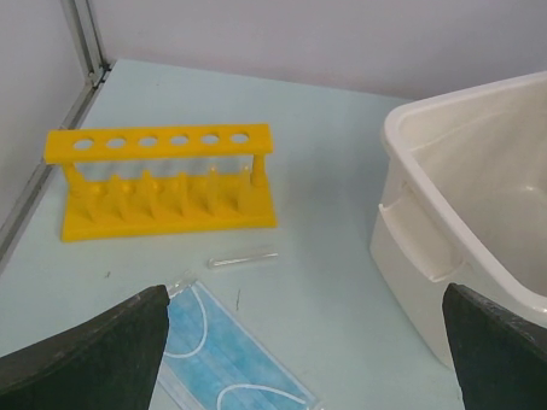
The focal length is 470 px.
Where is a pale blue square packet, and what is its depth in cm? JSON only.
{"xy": [249, 405], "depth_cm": 43.1}
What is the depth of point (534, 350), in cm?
9.2
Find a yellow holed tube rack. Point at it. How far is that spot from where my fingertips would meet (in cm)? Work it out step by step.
Where the fingertips would meet: pixel (304, 299), depth ≈ 14.9 cm
Yellow holed tube rack: pixel (146, 204), depth ≈ 53.8 cm
Forward = object depth − fingertip depth = 53.8 − 14.9 = 38.9 cm
Right of the fingertips ≈ -18.6 cm
Down from the fingertips ≈ -6.2 cm
Distance = √(forward² + right² + down²) = √(38.9² + (-18.6)² + (-6.2)²) = 43.6 cm
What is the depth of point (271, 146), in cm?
50.7
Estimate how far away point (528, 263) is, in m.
0.57
